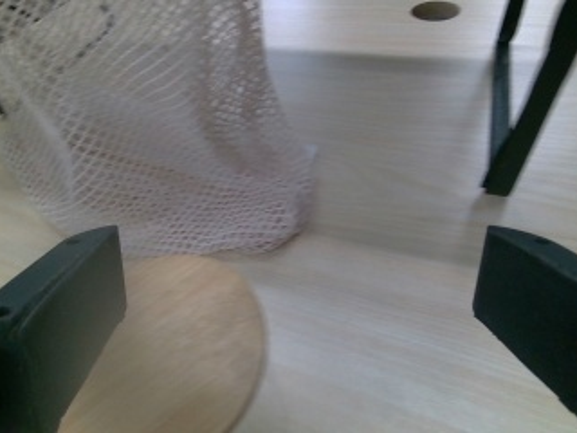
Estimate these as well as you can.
### What depth does the camera see the wooden lid at pixel x=181, y=343 at (inches)?
8.2 inches

### How far is the surface at x=366, y=24 from where the picture was taken (inches)?
17.0 inches

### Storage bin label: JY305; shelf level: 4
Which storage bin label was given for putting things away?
JY305

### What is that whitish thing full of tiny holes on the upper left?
White mesh netting

### What's the z-distance of the surface at x=321, y=285 from the camera (inches)?
8.9 inches

### What is the distance between the camera and the surface at x=493, y=345 (inches)?
7.7 inches

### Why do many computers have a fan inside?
The fan moves air through the computer to keep its parts from overheating.

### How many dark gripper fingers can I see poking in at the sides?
There are two gripper fingers in view.

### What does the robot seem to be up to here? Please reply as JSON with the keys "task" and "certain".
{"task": "reaching toward items on a pale wood-look surface with an open gripper", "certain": false}

